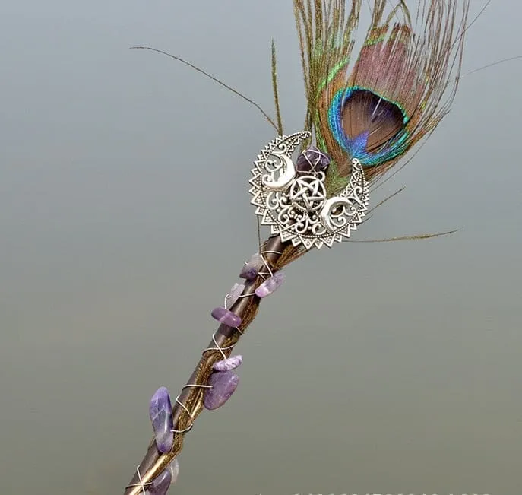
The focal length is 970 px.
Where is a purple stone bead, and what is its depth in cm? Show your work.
Location: (162, 420)
Edge pixels: (159, 387), (164, 453)
Apparent size = sqrt((164 - 159)^2 + (453 - 387)^2) = 66 px
Actual size: about 2.2 cm
Distance from the camera = focal length * actual size / apparent size = 970 * 2.2 / 66 = 32.3 cm
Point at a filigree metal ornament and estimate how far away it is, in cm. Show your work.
Location: (304, 198)
Edge pixels: (254, 163), (355, 228)
Apparent size = sqrt((355 - 254)^2 + (228 - 163)^2) = 120 px
Actual size: about 4.1 cm
Distance from the camera = focal length * actual size / apparent size = 970 * 4.1 / 120 = 33.1 cm
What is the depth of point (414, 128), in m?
0.34
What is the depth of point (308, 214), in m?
0.33
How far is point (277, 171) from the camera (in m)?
0.33
